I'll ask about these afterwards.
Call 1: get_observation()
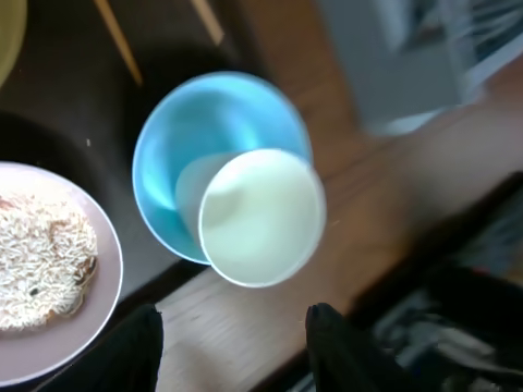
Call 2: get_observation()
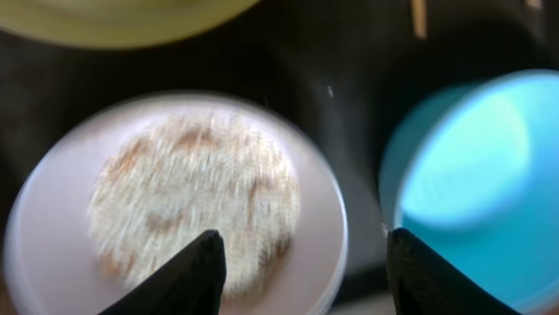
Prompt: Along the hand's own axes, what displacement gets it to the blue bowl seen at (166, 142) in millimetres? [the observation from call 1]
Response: Left by 44 millimeters, up by 1 millimeter and forward by 158 millimeters.

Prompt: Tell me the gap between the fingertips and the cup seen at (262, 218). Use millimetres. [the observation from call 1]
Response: About 119 millimeters.

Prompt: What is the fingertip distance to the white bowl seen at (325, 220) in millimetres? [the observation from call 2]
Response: About 60 millimeters.

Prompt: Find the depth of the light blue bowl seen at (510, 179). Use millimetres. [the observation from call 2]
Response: About 197 millimeters.

